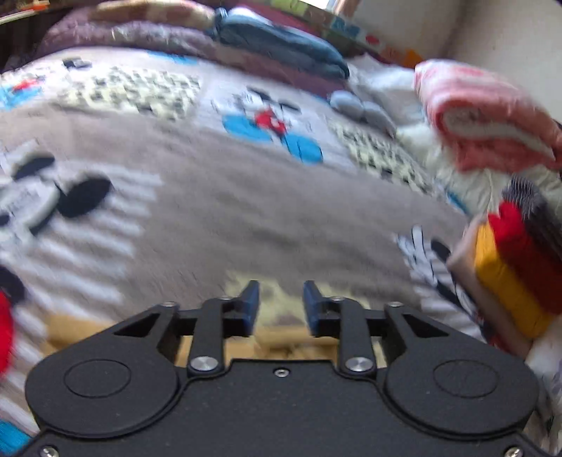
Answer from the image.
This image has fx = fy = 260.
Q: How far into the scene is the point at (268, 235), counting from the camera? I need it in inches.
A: 10.2
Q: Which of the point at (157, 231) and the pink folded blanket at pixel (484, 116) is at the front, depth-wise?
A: point at (157, 231)
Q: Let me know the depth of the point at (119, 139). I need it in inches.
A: 11.4
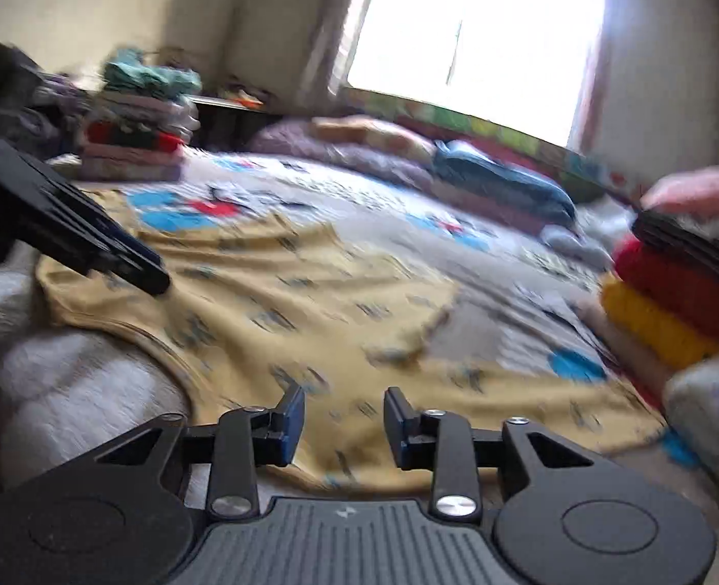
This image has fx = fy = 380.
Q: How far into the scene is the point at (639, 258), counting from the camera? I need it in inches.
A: 14.8
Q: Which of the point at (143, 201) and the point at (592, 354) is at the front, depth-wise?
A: point at (592, 354)
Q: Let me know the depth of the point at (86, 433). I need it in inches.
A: 5.3
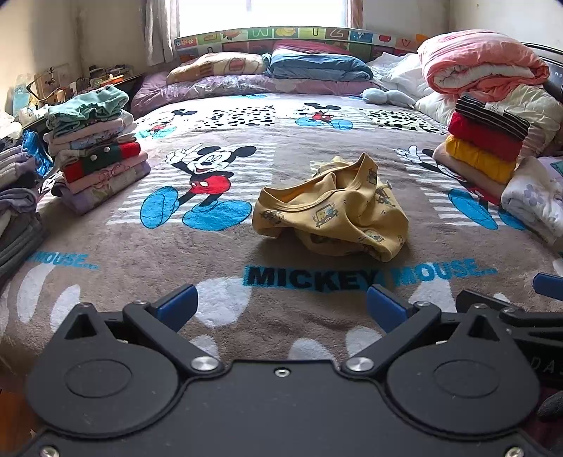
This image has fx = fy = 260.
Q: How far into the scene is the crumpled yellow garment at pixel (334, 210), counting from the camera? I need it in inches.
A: 12.5
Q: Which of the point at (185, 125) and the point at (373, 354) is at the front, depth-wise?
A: point at (373, 354)
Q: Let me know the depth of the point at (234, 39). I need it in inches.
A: 57.4
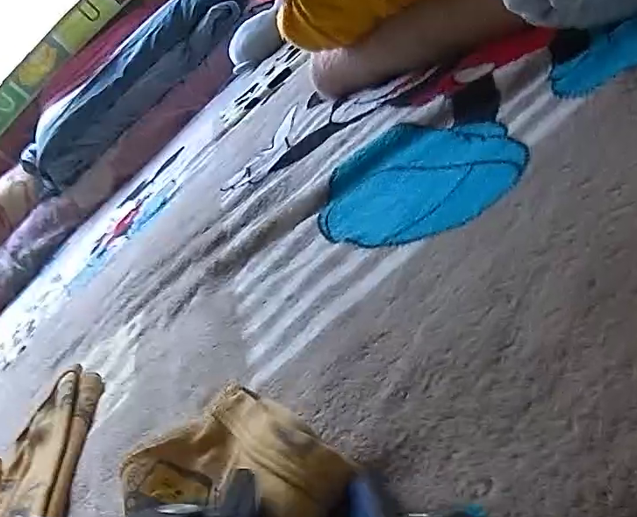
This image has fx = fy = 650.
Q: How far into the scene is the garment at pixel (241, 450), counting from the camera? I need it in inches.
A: 6.2
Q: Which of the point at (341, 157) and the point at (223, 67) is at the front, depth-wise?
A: point at (341, 157)
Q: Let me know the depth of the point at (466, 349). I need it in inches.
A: 6.4
